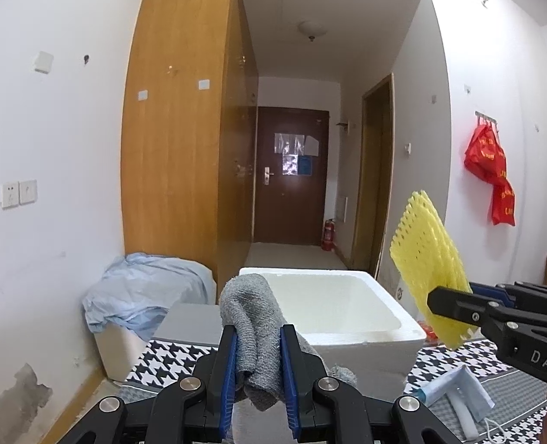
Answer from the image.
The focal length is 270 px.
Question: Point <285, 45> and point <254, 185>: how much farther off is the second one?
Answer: Point <254, 185> is 1.33 m farther back.

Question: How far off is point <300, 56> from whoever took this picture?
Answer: Depth: 2.88 m.

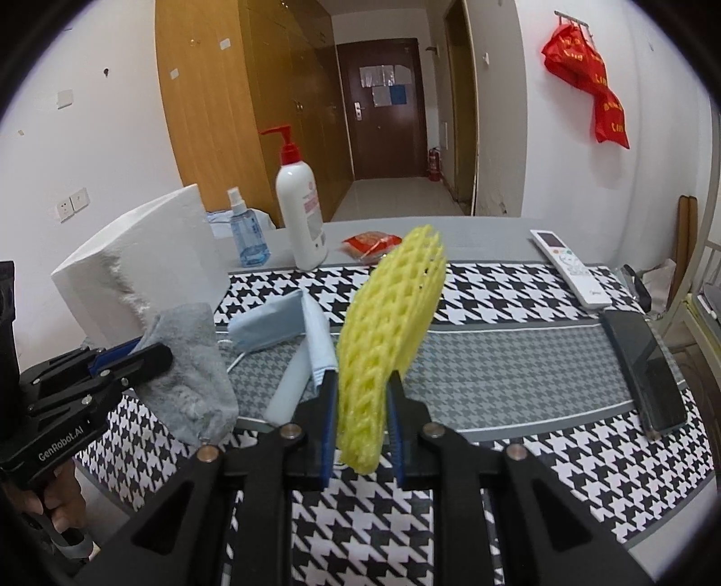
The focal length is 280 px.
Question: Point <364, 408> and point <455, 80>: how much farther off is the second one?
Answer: Point <455, 80> is 1.66 m farther back.

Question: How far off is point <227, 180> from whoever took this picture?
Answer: Depth: 1.28 m.

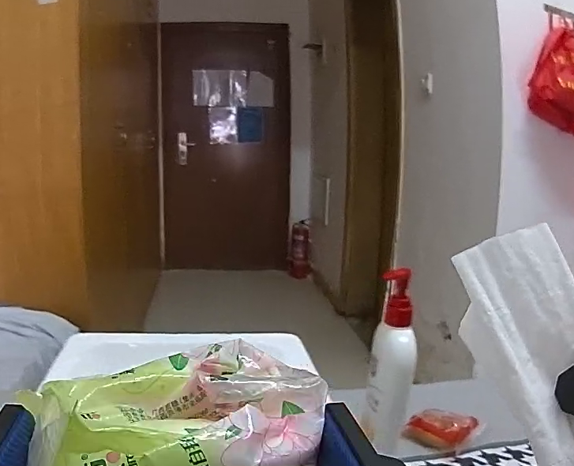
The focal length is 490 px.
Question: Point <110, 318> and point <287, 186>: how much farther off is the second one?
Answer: Point <287, 186> is 2.28 m farther back.

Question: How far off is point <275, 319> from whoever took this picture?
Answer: Depth: 2.96 m.

